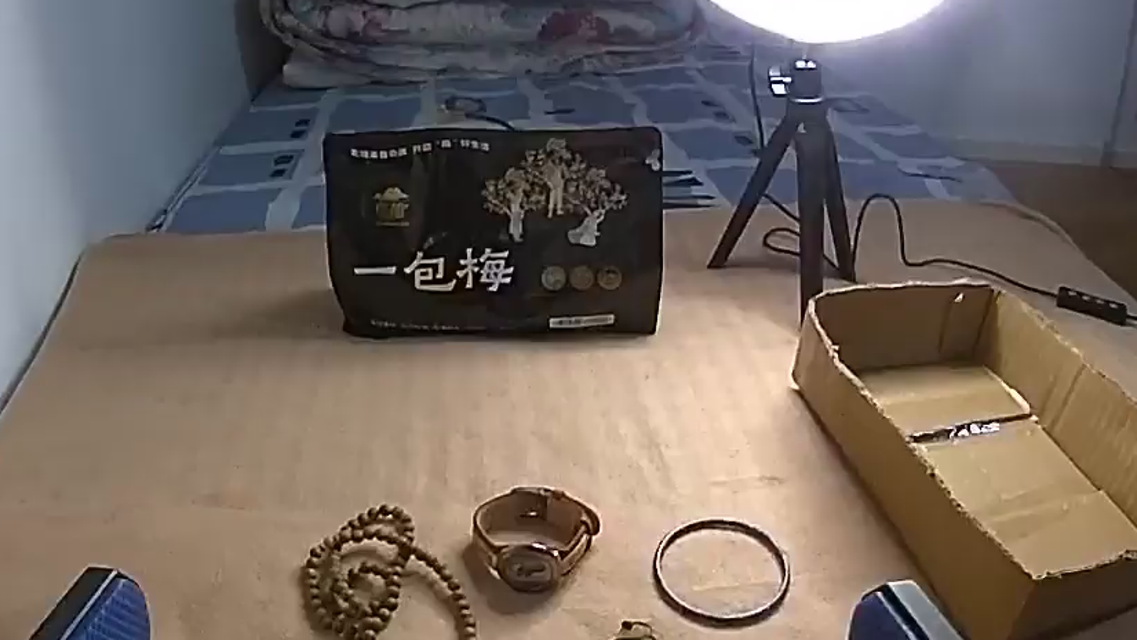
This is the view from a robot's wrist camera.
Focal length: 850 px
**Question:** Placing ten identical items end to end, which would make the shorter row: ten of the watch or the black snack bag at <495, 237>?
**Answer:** the watch

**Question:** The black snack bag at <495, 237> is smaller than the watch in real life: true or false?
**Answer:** false

